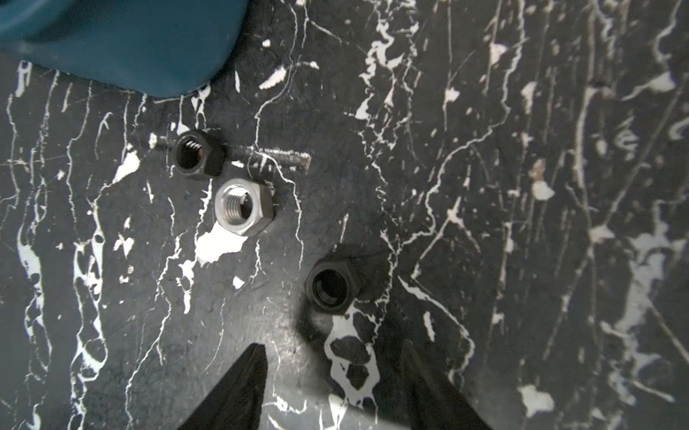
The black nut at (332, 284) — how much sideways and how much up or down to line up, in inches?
0.1 inches to the left and 0.6 inches up
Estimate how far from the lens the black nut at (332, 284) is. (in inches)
4.3 inches
